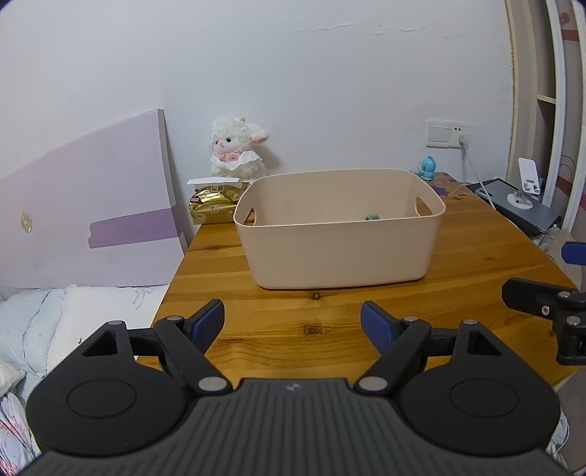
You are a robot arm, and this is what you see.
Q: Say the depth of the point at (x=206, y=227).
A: 60.9 centimeters
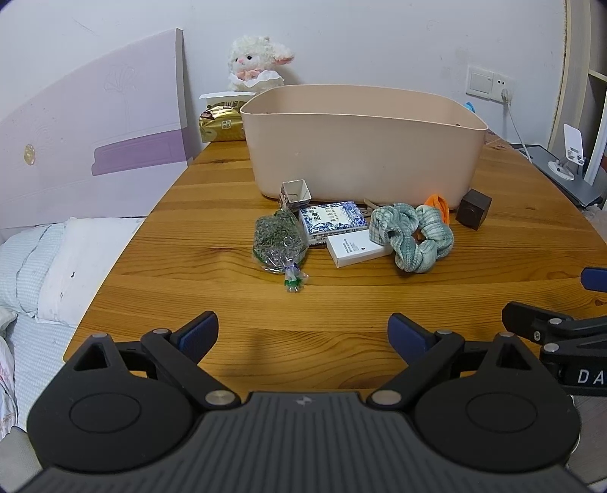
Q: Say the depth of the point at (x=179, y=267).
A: 27.7 centimeters
